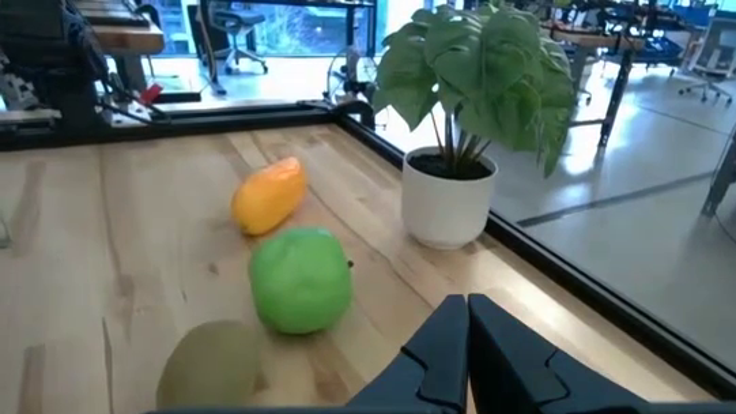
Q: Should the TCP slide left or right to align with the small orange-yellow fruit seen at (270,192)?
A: Left.
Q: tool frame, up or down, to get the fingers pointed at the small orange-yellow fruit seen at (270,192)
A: Down.
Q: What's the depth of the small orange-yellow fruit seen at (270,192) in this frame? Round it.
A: Around 44 centimeters.
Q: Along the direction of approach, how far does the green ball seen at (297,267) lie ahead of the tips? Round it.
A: Around 18 centimeters.
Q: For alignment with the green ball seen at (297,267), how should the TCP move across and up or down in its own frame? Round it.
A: 10 centimeters left, then 7 centimeters down.
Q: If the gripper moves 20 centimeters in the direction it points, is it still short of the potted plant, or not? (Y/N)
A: Y.
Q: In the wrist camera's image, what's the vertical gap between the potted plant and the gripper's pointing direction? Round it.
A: 7 centimeters up.
